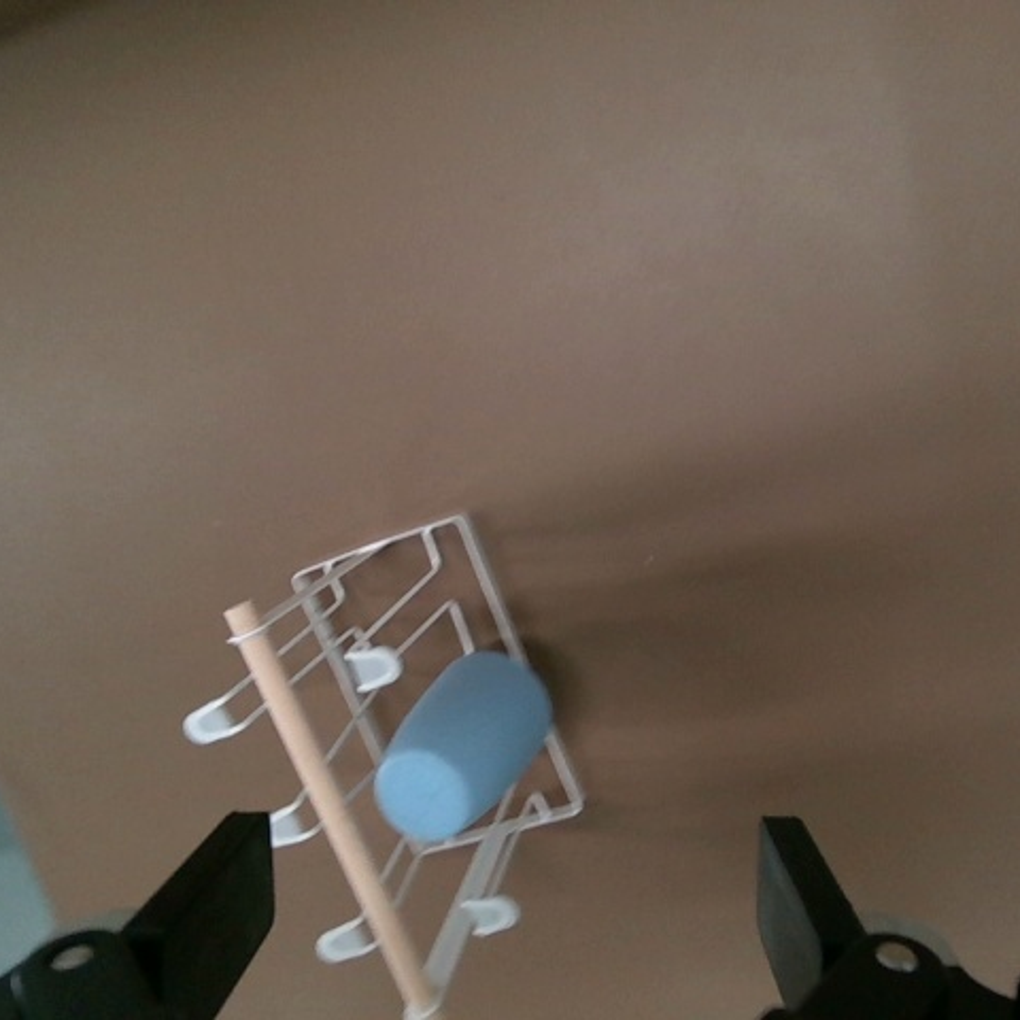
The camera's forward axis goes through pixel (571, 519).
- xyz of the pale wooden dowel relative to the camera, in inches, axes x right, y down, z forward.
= (-4.8, 5.9, 16.1)
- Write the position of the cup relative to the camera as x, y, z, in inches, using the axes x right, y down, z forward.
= (-2.3, 4.6, 16.9)
